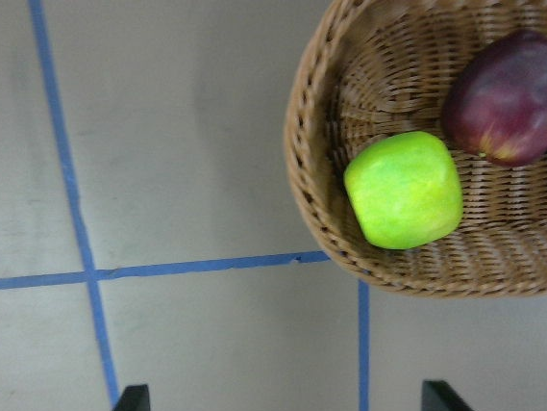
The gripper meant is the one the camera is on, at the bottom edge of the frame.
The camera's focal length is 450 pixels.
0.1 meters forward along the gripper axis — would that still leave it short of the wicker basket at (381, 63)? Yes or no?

yes

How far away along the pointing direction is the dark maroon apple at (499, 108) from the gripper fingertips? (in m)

0.148 meters

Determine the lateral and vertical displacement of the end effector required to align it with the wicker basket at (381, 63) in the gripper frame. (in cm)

8.5 centimeters to the right, then 16.3 centimeters up

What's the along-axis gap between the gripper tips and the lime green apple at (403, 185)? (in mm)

141 millimeters

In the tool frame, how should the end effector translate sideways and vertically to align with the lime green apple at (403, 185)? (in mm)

88 millimeters to the right, then 72 millimeters up

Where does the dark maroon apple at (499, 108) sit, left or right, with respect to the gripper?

right

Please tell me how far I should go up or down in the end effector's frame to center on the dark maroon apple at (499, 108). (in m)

0.123 meters up

